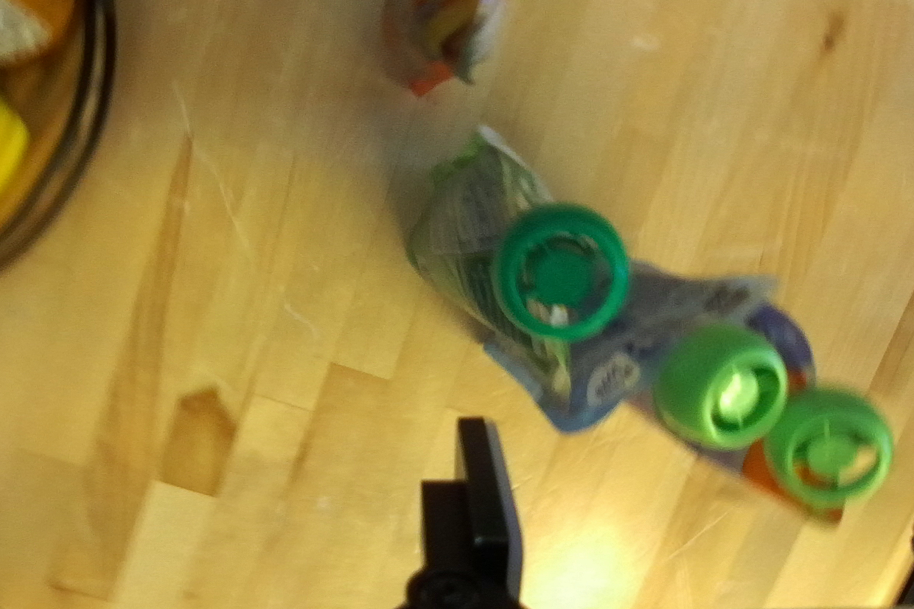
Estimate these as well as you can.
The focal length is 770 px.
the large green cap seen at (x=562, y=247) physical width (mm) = 32
